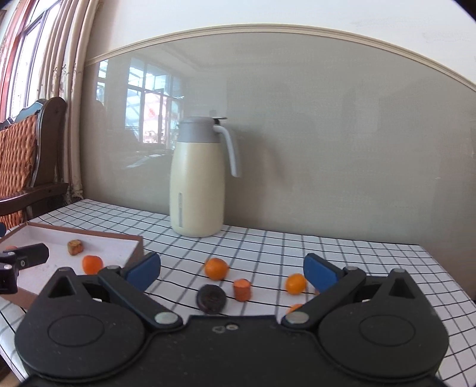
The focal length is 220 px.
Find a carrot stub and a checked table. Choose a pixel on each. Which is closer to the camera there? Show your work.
Carrot stub: pixel (242, 289), depth ~ 30.5 cm
Checked table: pixel (357, 259), depth ~ 42.7 cm
Comparison: 30.5 < 42.7
Closer: carrot stub
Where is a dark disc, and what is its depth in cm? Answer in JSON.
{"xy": [211, 298], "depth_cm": 27.7}
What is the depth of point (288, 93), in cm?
50.2
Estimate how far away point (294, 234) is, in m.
0.55
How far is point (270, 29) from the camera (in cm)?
46.1
